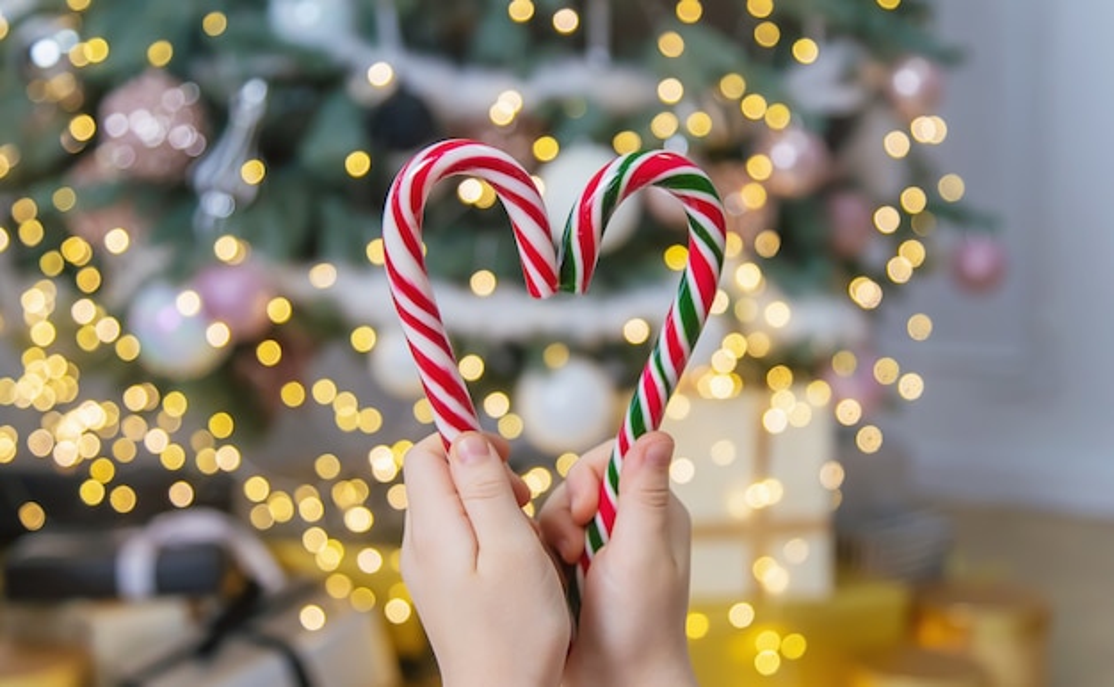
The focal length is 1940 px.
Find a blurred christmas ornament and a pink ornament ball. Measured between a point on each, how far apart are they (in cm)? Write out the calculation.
Blurred christmas ornament: pixel (230, 161), depth: about 175.9 cm
Pink ornament ball: pixel (152, 127), depth: about 171.0 cm
Difference in the image plane: about 6.6 cm
Depth difference = 175.9 - 171.0 = 4.9 cm
Distance = sqrt(difference in the image plane^2 + depth difference^2) = sqrt(6.6^2 + 4.9^2) = 8.2 cm
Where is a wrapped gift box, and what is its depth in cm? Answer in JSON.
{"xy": [755, 492], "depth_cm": 178.5}
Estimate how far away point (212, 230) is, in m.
1.728
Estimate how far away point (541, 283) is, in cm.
103.7
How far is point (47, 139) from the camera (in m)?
1.814
